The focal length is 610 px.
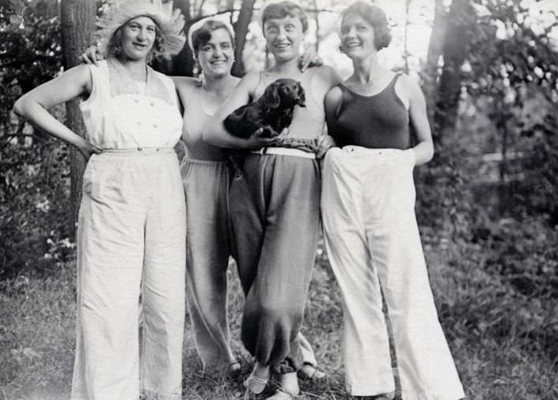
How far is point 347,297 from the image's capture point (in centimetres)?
309

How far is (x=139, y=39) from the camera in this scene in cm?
310

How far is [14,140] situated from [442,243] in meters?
3.36

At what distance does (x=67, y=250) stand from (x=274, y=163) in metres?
1.57

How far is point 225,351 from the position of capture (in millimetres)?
3602

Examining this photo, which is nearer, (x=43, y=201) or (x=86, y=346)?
(x=86, y=346)

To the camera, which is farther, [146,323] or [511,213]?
[511,213]

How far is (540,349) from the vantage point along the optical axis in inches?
156

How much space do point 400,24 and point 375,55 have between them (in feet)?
1.72

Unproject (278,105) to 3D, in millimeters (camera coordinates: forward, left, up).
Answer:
(3029, 4, 470)

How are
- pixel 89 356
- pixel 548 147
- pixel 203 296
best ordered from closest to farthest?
pixel 89 356 → pixel 203 296 → pixel 548 147

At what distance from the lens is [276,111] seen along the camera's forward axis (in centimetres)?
305

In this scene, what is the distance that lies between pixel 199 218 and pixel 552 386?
224cm

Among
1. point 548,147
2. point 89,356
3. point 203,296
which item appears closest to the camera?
point 89,356

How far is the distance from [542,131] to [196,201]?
2.57 m

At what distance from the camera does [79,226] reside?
3037 mm

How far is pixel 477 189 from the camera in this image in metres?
5.10

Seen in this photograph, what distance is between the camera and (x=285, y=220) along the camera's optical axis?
10.1ft

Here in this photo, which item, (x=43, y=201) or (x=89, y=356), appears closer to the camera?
(x=89, y=356)

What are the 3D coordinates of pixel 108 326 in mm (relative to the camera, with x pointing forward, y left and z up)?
(2993, 841, -625)

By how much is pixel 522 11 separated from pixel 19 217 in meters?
3.45

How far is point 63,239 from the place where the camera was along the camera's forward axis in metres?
3.85

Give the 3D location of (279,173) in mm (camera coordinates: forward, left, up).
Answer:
(3107, -4, 135)
